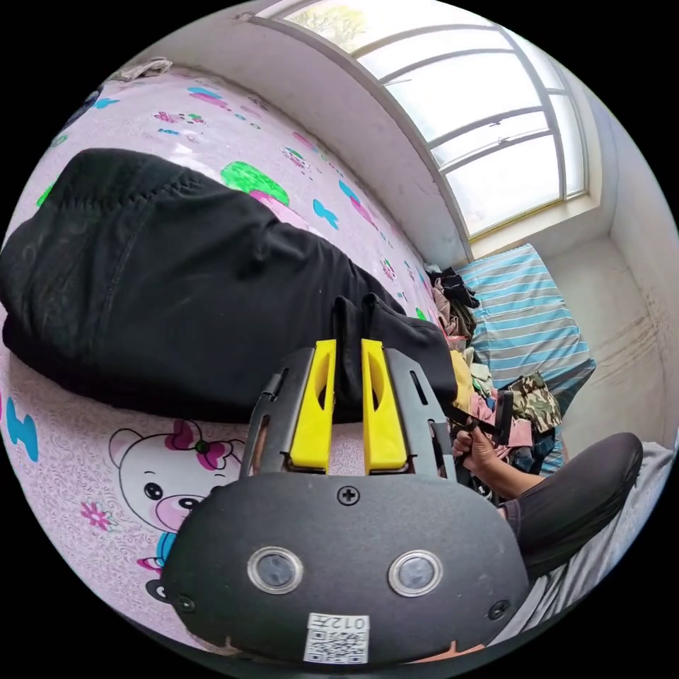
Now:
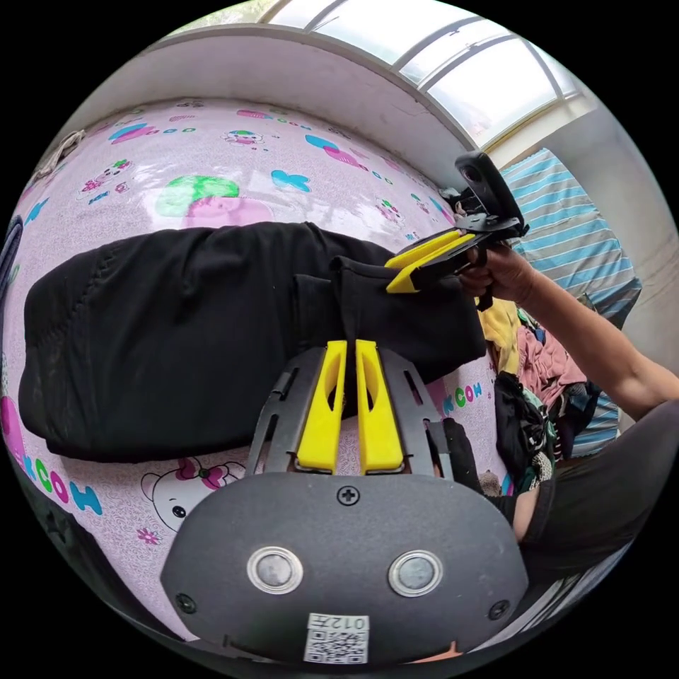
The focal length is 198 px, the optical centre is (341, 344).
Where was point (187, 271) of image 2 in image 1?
[262, 239]
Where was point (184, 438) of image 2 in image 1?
[214, 389]
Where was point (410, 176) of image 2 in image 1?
[406, 245]
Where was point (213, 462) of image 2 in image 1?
[217, 436]
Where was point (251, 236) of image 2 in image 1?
[313, 243]
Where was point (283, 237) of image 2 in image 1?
[333, 257]
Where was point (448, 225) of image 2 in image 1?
[426, 295]
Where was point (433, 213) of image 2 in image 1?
[417, 282]
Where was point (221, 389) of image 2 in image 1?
[266, 353]
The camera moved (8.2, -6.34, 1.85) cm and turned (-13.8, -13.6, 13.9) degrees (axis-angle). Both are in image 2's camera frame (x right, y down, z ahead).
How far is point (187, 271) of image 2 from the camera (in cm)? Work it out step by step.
In image 1: (262, 239)
Lens distortion: too large to triangulate
Depth by eye: about 15.5 cm
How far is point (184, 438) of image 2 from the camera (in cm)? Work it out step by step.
In image 1: (214, 389)
Lens distortion: too large to triangulate
Depth by eye: about 12.7 cm
